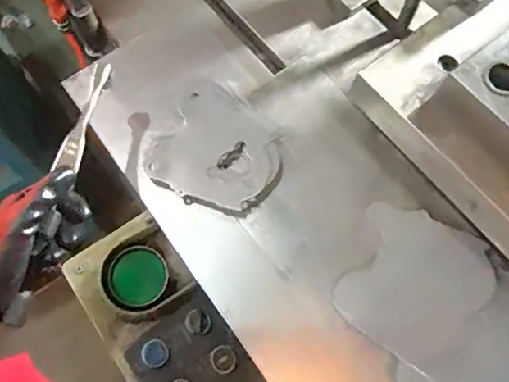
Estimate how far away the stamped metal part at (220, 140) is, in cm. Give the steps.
Edges: (167, 106), (264, 199)
Real span ≈ 16.1 cm
Span in pixels = √((264 - 167)² + (199 - 106)²) = 134 px
Focal length ≈ 510 px
Depth = focal length × real span / span in pixels = 510 × 16.1 / 134 = 61.3 cm
